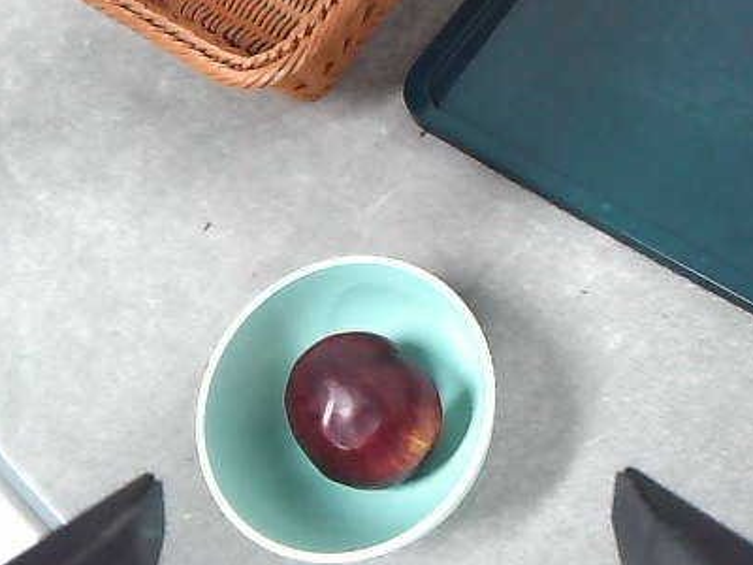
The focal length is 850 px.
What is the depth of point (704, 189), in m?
0.37
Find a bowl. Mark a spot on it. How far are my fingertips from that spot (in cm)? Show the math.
Where the fingertips would meet: pixel (394, 499), depth ~ 12.3 cm
Bowl: pixel (294, 513), depth ~ 33.7 cm
Ahead = object depth - fingertip depth = 33.7 - 12.3 = 21.4 cm
Right of the fingertips ~ -3.8 cm
Down from the fingertips ~ 5.7 cm
Straight-line distance = sqrt(ahead**2 + right**2 + down**2) = sqrt(21.4**2 + (-3.8)**2 + 5.7**2) = 22.5 cm
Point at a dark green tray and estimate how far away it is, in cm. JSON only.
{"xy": [735, 98], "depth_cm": 37.9}
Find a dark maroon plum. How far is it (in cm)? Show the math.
Pixel: (366, 415)
Opposite edges: (304, 354), (416, 465)
Size in pixels = sqrt((416 - 304)**2 + (465 - 354)**2) = 158 px
Real size ~ 6.2 cm
Depth = focal length * real size / size in pixels = 850 * 6.2 / 158 = 33.4 cm
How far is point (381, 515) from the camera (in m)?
0.34
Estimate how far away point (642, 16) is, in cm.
41.0
